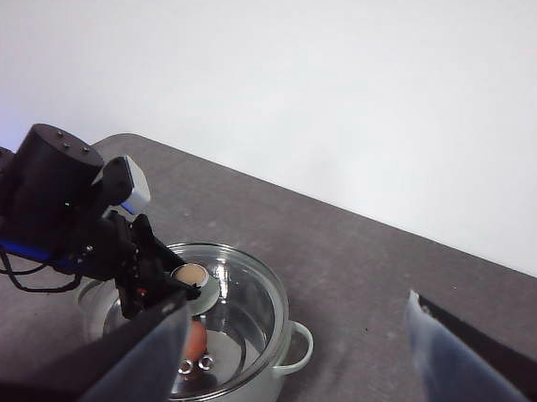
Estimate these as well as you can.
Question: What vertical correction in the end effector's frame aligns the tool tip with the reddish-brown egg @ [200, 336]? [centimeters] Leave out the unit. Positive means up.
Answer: -25.1

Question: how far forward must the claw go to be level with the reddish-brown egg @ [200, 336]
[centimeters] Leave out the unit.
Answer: 32.2

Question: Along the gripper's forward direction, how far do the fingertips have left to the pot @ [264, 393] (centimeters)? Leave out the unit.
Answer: 27.5

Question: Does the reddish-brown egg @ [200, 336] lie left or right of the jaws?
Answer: left

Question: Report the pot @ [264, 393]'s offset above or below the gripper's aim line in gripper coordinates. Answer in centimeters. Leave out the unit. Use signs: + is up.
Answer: -29.6

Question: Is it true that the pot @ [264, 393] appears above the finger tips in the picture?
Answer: no

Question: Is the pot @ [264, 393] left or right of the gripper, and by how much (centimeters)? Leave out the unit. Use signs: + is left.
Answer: 3.9

